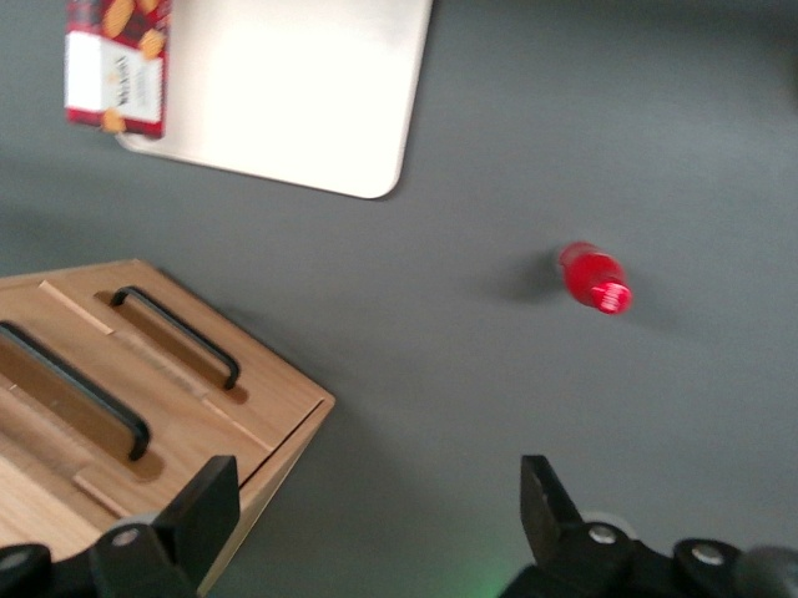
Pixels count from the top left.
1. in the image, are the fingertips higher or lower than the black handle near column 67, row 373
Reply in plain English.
In the image, the fingertips appear lower than the black handle near column 67, row 373.
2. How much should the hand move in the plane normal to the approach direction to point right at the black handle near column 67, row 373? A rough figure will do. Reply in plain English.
To line the gripper up with the black handle near column 67, row 373 in its own frame, it should move 27 centimeters left and 4 centimeters down.
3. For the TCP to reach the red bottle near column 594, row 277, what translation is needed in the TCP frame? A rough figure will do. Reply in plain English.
Travel 17 centimeters right, 4 centimeters up and 26 centimeters forward.
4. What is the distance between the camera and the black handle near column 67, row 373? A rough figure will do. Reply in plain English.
It's about 39 centimeters away.
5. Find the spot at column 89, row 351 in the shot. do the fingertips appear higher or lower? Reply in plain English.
In the shot, the fingertips appear lower than the spot at column 89, row 351.
